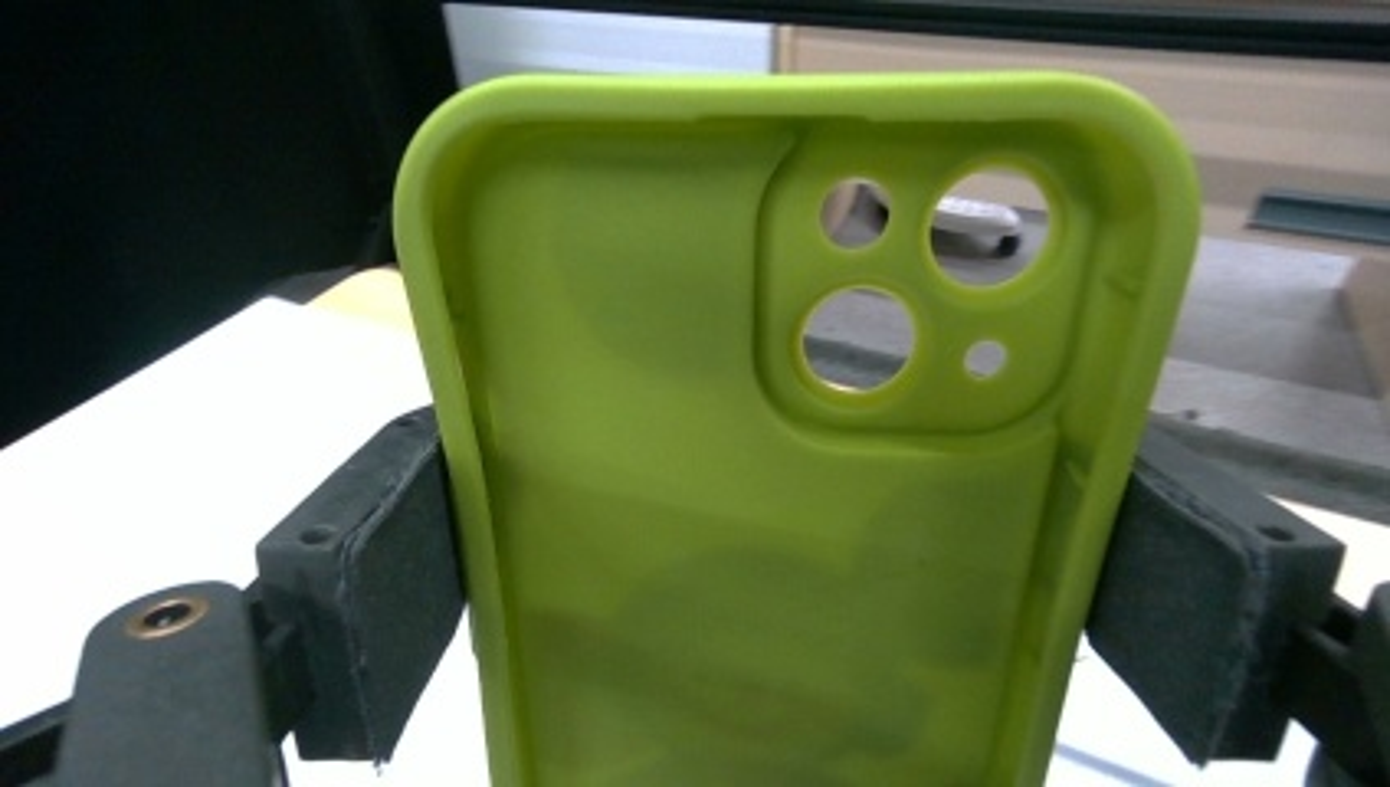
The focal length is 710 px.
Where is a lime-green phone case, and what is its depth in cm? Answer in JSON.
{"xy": [785, 555], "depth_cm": 8.5}
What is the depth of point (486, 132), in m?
0.068
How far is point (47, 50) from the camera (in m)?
1.020
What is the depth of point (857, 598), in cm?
8.6
